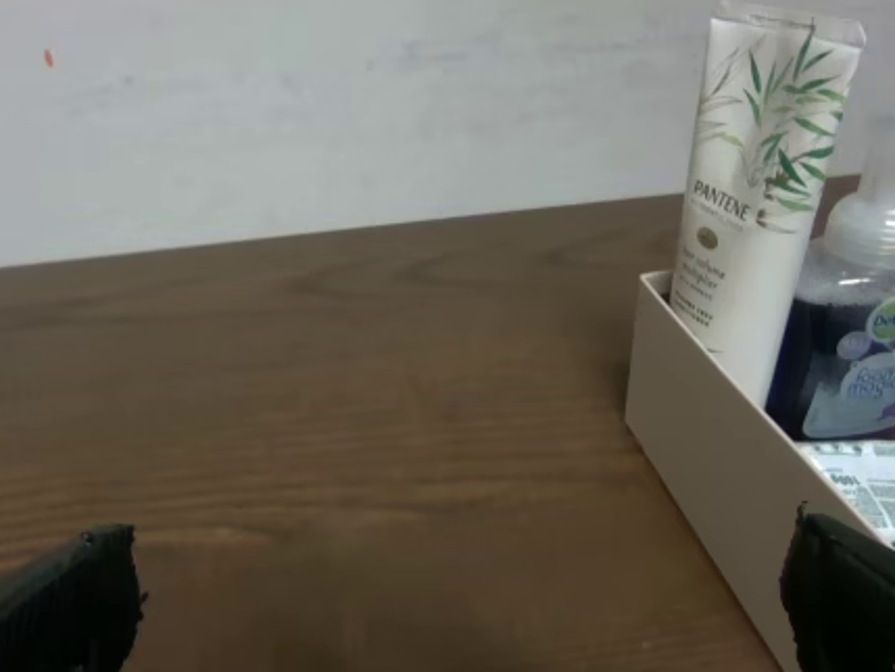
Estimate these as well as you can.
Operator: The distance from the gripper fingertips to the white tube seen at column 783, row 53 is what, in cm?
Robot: It's 22.1 cm.
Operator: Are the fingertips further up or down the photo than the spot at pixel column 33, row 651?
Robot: In the photo, the fingertips appear further up.
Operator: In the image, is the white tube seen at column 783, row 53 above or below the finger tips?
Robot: The white tube seen at column 783, row 53 appears above the finger tips in the image.
